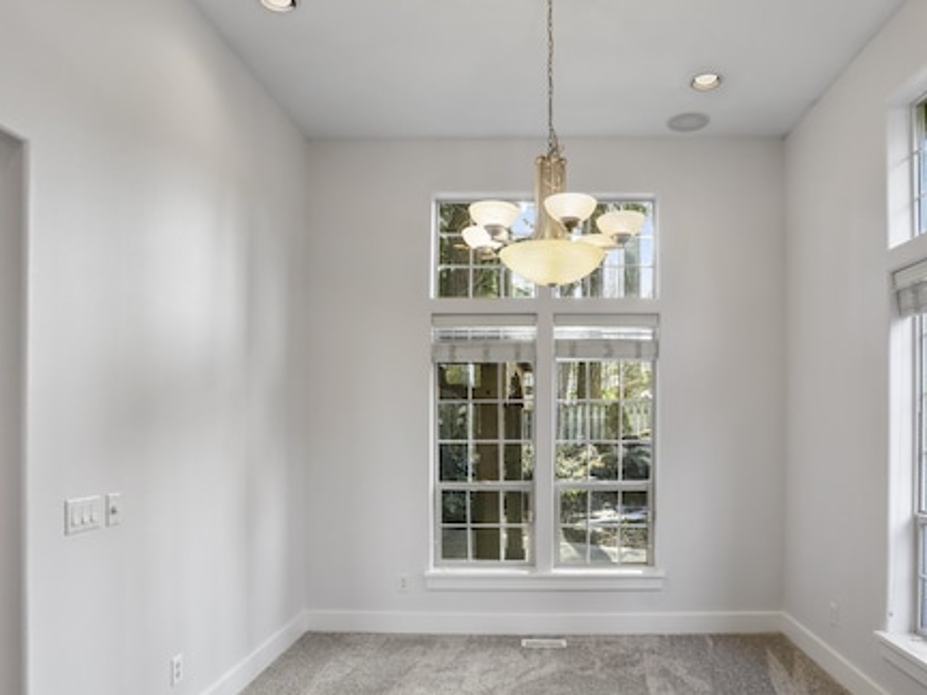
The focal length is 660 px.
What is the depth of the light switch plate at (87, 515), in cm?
220.9
